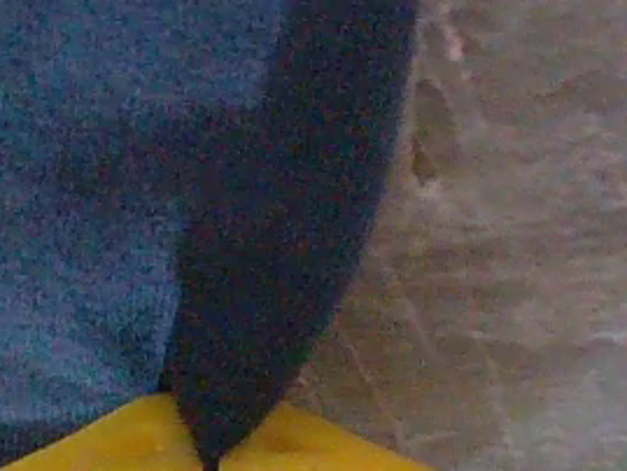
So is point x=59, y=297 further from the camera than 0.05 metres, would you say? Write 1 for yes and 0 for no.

1

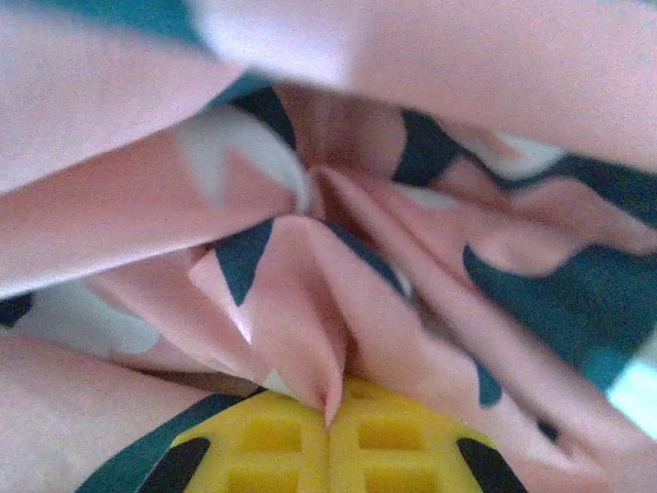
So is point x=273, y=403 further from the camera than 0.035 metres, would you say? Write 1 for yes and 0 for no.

1

